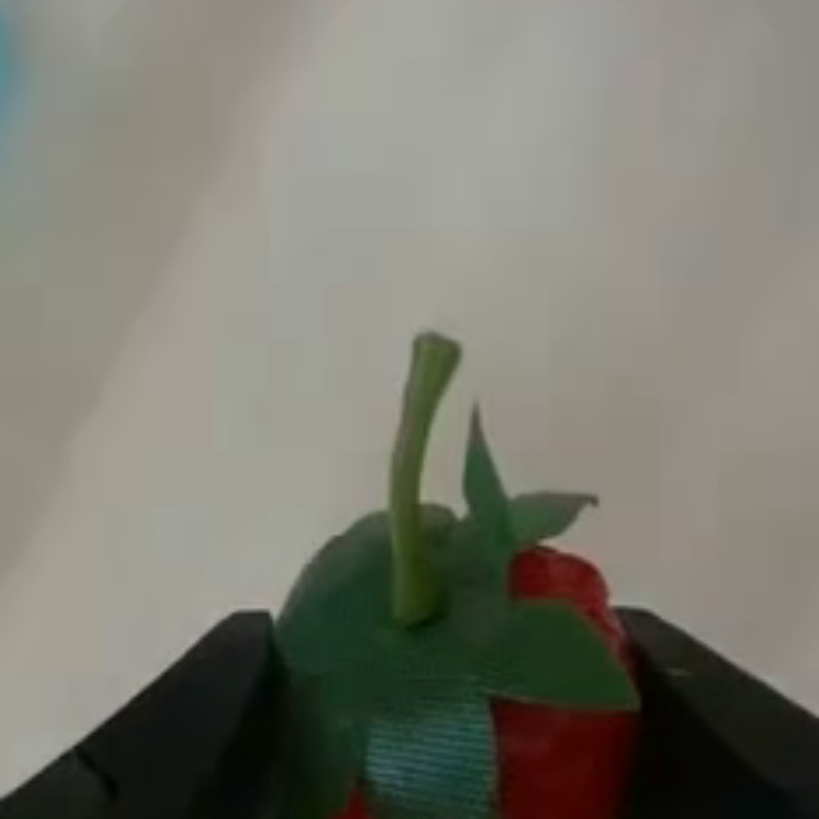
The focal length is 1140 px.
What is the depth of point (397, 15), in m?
0.288
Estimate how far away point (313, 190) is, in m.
0.295
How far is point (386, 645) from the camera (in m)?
0.092
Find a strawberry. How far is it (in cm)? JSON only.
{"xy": [463, 705], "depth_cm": 8.6}
